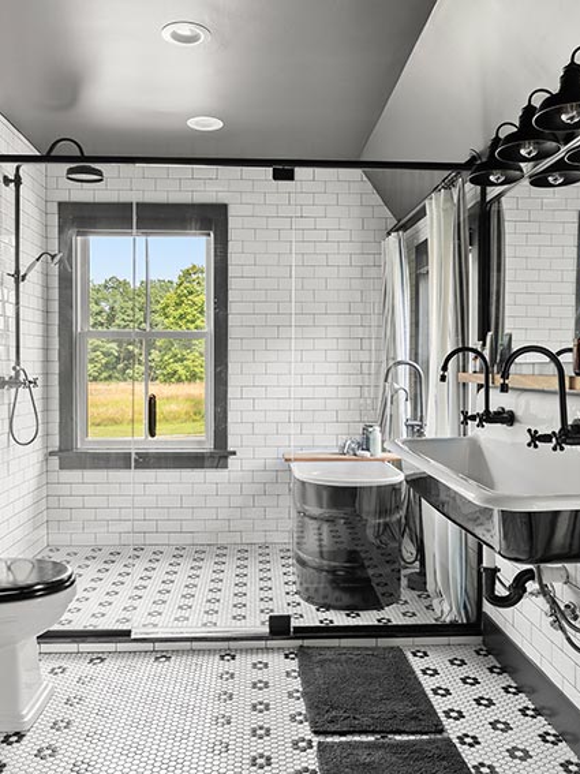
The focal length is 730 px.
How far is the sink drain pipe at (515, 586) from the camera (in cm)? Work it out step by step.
Edges: (481, 577), (536, 577)
Physical size ≈ 16.4 cm
Size in pixels = 536 - 481 = 55 px
Distance = focal length * physical size / size in pixels = 730 * 16.4 / 55 = 217.7 cm
